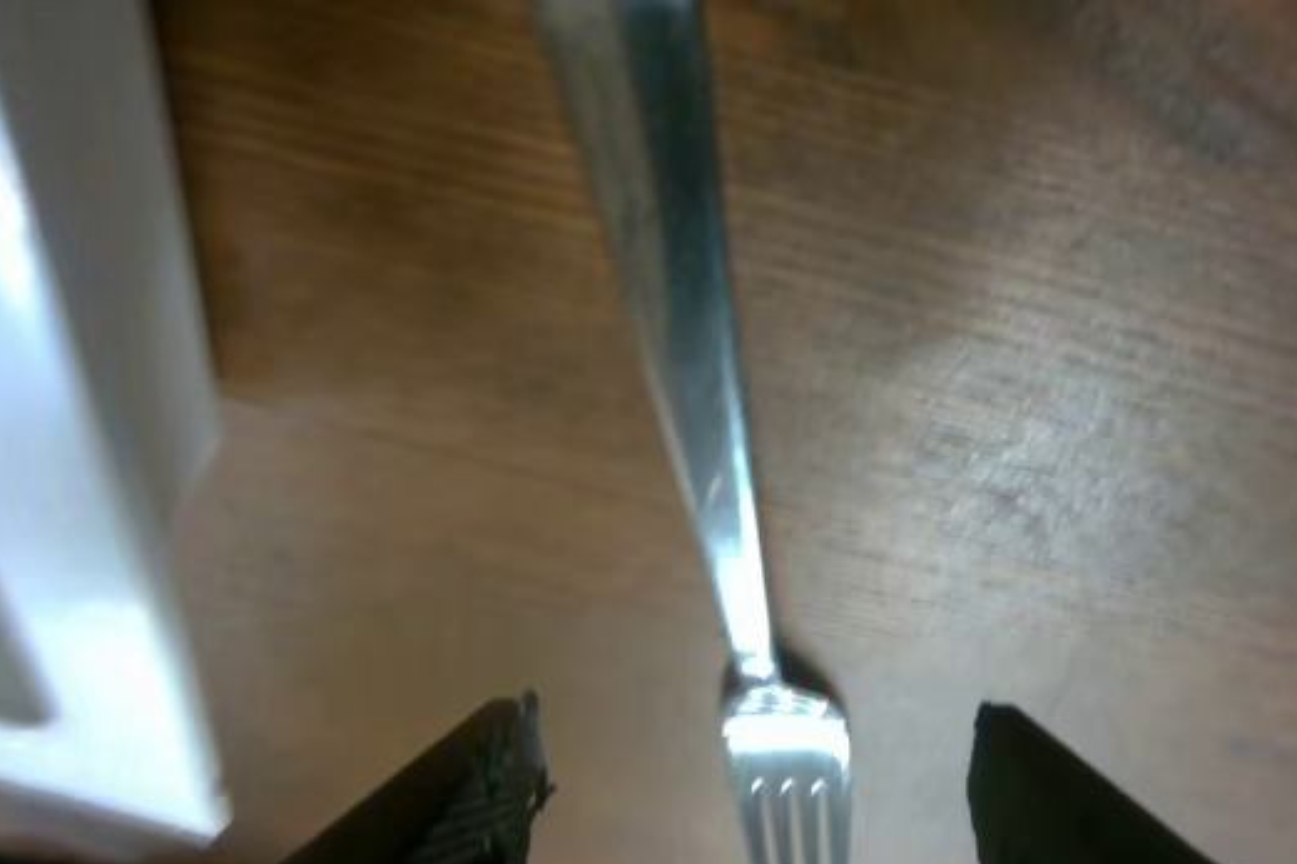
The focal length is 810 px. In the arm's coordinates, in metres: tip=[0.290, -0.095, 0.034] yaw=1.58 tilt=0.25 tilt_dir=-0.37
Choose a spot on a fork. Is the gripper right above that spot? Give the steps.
Fork: pixel (628, 48)
Going straight down, the gripper lands at: (772, 486)
Gap right in the picture ≈ -0.017 m
Gap up in the picture ≈ 0.065 m
Picture right, in the arm's axes = (cos(yaw), sin(yaw)) = (cos(1.58), sin(1.58)) = (-0.009, 1.000)
Picture up, in the arm's axes = (-sin(yaw), cos(yaw)) = (-1.000, -0.009)
Move = gap right · picture right + gap up · picture up = -0.017 · (-0.009, 1.000) + 0.065 · (-1.000, -0.009) = (-0.065, -0.018) m
Target = tip + move = (0.290, -0.095) + (-0.065, -0.018) = (0.225, -0.113) m
Length of the move = √((-0.065)² + (-0.018)²) = 0.067 m
Lined up (within 0.02 m)? 0.067 ≥ 0.02, so no
